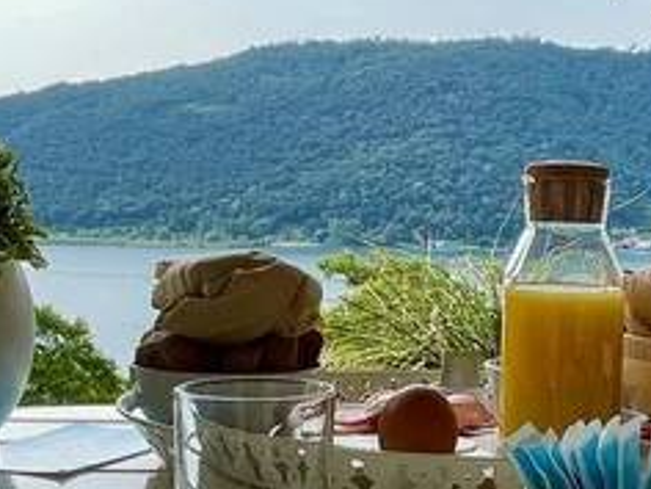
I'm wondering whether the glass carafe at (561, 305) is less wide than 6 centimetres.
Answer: no
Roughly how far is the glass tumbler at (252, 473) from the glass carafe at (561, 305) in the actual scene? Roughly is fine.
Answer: Around 29 centimetres, point to point.
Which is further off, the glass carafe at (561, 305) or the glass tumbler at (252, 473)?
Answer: The glass carafe, it's more distant.
